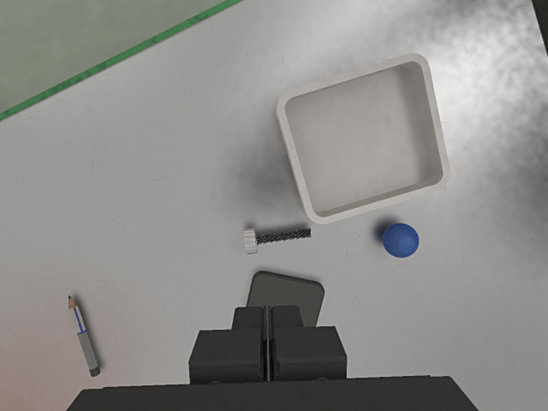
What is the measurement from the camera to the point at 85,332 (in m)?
0.348

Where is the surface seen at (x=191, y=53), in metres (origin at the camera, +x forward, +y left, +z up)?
(0.308, 0.073, 0.134)

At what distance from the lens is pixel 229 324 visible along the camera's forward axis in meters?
0.358

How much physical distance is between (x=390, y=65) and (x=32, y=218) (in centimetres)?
35.3

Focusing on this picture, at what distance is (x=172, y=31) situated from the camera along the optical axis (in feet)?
3.520

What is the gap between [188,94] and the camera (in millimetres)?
314

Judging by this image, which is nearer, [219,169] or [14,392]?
[219,169]

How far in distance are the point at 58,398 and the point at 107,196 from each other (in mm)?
226

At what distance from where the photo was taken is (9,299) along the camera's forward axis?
345mm

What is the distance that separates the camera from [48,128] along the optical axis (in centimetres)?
31.6

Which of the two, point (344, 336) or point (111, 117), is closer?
point (111, 117)

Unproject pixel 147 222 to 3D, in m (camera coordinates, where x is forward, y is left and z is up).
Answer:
(0.335, 0.121, -0.016)

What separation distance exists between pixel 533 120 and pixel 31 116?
46.2cm

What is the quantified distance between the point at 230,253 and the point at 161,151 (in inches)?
4.62

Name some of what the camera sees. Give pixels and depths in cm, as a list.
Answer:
- tray (365,139): 32.4 cm
- pencil (83,337): 34.6 cm
- ball (401,240): 31.4 cm
- bolt (264,238): 32.6 cm

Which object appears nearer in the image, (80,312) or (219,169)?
(219,169)

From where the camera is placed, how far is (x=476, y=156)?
33.3 centimetres

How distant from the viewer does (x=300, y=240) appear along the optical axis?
343 millimetres
